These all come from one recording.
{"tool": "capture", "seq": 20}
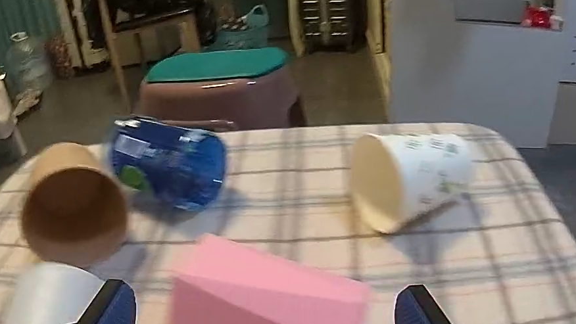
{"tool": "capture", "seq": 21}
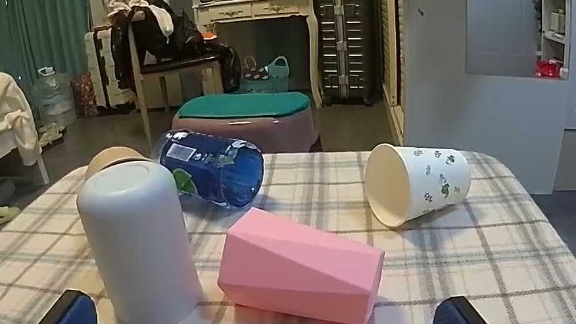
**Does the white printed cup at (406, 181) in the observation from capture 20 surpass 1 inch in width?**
yes

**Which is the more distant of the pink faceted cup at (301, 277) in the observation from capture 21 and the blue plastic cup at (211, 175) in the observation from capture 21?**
The blue plastic cup, it's more distant.

